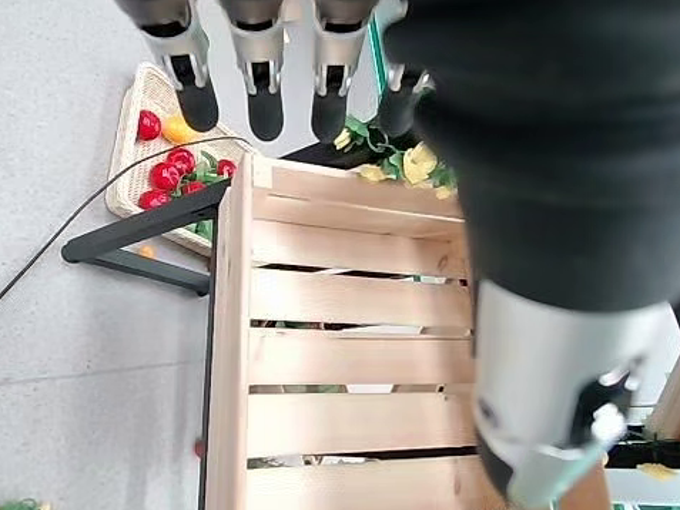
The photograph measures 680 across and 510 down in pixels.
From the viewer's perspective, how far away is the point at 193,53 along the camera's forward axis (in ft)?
0.45

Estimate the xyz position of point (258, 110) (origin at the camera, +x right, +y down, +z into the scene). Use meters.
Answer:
(-0.035, -0.061, 0.190)

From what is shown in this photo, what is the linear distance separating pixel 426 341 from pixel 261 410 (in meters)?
0.21

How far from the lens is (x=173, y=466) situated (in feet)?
2.54

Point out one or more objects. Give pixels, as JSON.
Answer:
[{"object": "wicker basket", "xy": [134, 167]}]

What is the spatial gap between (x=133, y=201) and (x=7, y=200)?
0.22 m

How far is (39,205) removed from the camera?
2.316ft

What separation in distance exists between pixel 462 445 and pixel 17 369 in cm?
60.9

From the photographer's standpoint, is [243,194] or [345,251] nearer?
[243,194]

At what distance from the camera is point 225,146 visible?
1095mm

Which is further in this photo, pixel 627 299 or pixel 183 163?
pixel 183 163

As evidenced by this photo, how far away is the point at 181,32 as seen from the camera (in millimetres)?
122

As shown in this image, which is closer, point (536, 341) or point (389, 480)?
point (536, 341)

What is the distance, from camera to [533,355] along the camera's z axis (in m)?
0.07

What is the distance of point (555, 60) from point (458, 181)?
2.2 cm

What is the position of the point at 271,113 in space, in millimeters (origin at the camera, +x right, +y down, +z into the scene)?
(-30, -61, 193)

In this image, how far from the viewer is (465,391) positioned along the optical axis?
1.669ft

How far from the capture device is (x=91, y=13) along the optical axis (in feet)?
2.96
